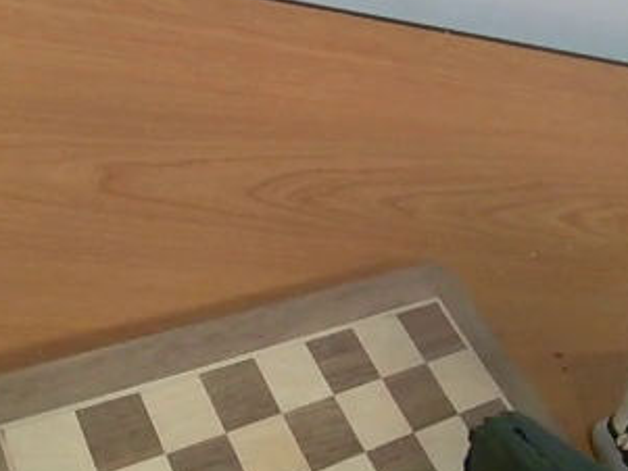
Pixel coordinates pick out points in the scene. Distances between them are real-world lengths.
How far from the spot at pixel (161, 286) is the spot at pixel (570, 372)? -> 25.3 cm
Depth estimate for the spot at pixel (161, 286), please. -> 42.7 cm
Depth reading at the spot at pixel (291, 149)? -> 53.2 cm
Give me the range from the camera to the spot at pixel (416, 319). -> 45.5 cm
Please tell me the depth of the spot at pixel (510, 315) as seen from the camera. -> 52.2 cm
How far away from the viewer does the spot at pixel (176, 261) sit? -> 44.1 cm
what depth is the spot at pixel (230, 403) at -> 37.7 cm
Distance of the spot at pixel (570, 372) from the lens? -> 51.5 cm
